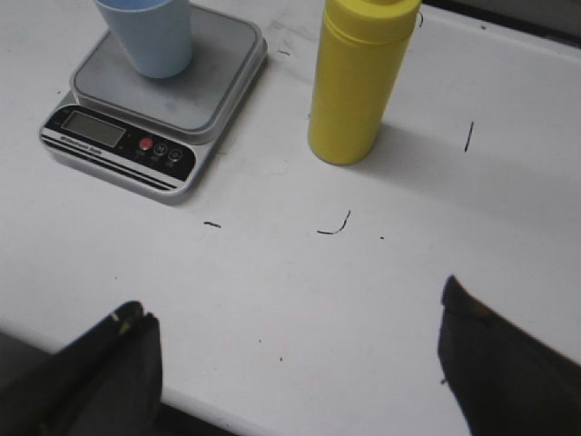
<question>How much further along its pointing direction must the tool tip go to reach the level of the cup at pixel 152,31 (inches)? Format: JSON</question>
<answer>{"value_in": 11}</answer>
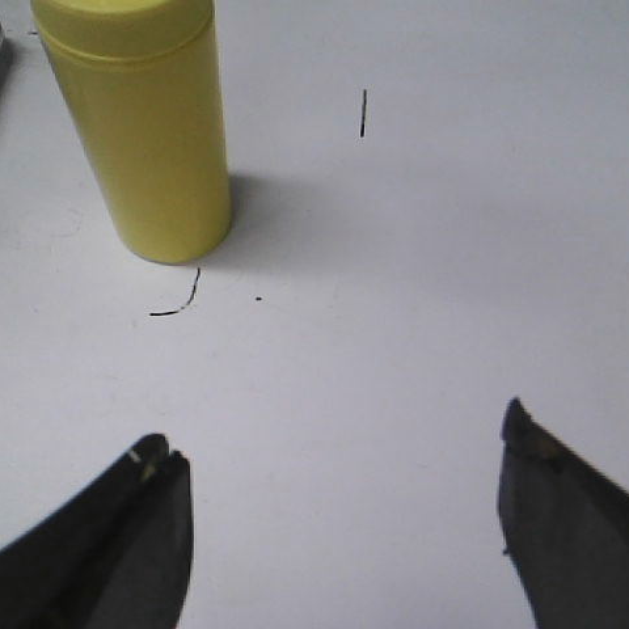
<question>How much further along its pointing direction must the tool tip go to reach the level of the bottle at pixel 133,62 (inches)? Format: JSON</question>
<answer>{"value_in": 5}</answer>
